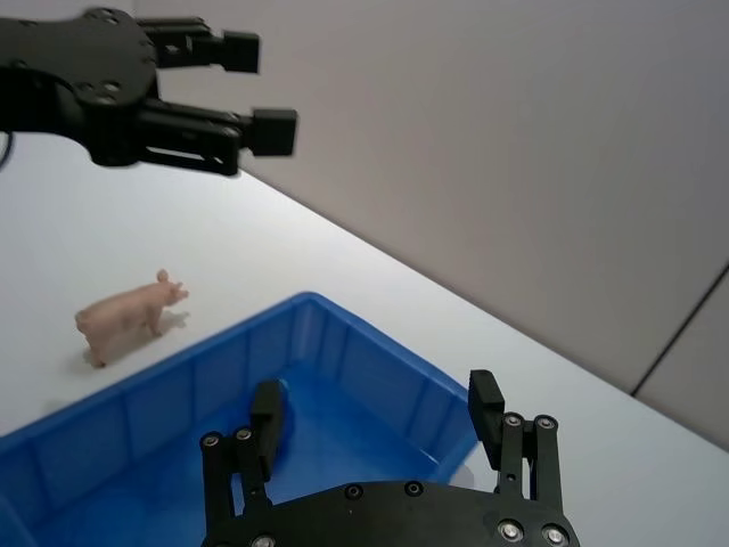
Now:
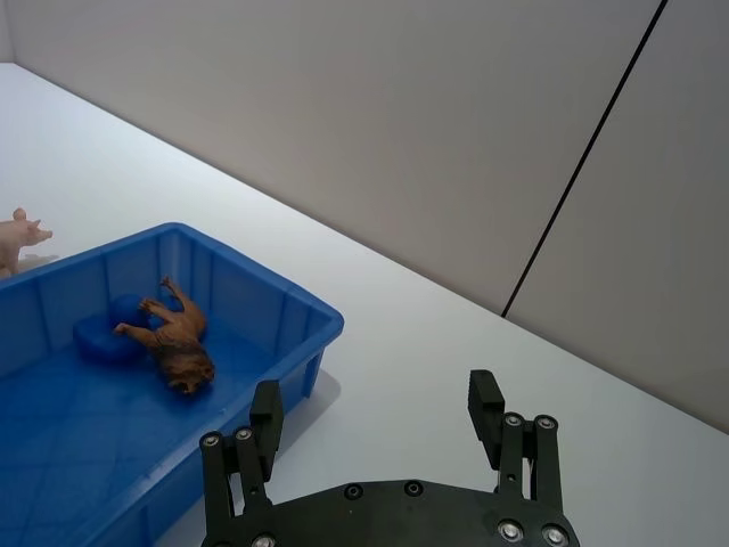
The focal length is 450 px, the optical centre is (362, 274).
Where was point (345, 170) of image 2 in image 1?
[461, 230]
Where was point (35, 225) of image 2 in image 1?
[177, 287]
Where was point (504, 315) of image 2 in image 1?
[633, 394]
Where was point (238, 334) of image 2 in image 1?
[366, 410]
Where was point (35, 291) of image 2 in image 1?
[191, 369]
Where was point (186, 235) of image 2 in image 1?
[321, 306]
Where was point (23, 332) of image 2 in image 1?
[176, 407]
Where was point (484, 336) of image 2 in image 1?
[618, 423]
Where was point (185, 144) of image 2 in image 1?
[292, 192]
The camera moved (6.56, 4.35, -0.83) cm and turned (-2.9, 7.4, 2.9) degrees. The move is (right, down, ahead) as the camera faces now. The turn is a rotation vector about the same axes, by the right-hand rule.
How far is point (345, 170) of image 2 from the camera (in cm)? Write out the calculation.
Same point in image 1: (461, 230)
Lens distortion: small
With the camera's turn undone = (461, 230) rotated by (2.9, -7.4, -2.9) degrees = (399, 204)
Disparity in x = 399 - 345 = 54 px
Pixels from centre = 399 - 362 = 37 px
Depth = (focal length * move right - pixels from centre * move ahead) / disparity = (450 * 6.56 - 37 * (-0.83)) / 54 = (2952 - (-30.71)) / 54 = 2982.71 / 54 = 55.2 cm
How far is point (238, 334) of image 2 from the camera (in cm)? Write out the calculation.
Same point in image 1: (366, 410)
Lens distortion: small
With the camera's turn undone = (366, 410) rotated by (2.9, -7.4, -2.9) degrees = (314, 387)
Disparity in x = 314 - 238 = 76 px
Pixels from centre = 314 - 362 = -48 px
Depth = (focal length * move right - pixels from centre * move ahead) / disparity = (450 * 6.56 - (-48) * (-0.83)) / 76 = (2952 - 39.84) / 76 = 2912.16 / 76 = 38.3 cm
